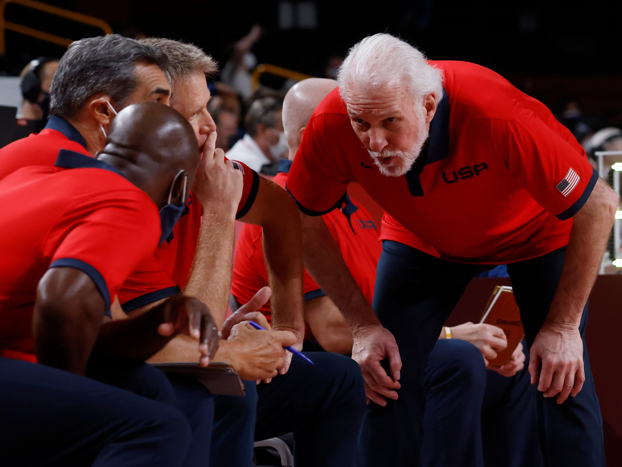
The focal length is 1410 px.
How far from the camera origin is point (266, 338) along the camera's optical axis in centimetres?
336

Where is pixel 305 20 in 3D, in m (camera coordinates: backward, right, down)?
(-25.17, -0.10, -3.80)

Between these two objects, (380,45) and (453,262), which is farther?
(453,262)

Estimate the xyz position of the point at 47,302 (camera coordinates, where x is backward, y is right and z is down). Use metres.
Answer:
(-2.10, -0.39, 0.10)

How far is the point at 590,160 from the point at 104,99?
6.70 m

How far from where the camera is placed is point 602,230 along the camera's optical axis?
367 cm

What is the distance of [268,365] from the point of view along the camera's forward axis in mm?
3332

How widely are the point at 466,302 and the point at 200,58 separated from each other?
8.69ft

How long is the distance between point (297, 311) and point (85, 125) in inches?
37.8

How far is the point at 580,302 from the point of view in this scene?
3776 mm

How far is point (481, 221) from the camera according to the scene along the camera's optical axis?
13.6 feet

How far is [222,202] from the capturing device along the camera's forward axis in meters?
3.60

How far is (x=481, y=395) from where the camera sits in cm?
515

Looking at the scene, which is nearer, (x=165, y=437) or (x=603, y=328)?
(x=165, y=437)

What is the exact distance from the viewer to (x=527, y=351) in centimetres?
609

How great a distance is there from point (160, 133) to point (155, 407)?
2.05ft

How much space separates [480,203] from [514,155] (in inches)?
17.5

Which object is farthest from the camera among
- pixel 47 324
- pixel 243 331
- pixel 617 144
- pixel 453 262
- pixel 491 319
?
pixel 617 144

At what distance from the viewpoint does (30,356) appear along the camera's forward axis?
8.40 feet

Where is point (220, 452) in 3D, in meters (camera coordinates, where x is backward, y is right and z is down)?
(-3.43, -0.22, 0.53)

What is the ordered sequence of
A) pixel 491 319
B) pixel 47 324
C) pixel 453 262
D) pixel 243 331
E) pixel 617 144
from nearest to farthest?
1. pixel 47 324
2. pixel 243 331
3. pixel 453 262
4. pixel 491 319
5. pixel 617 144

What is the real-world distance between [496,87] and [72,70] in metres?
1.12

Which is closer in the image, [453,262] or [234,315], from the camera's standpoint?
[234,315]
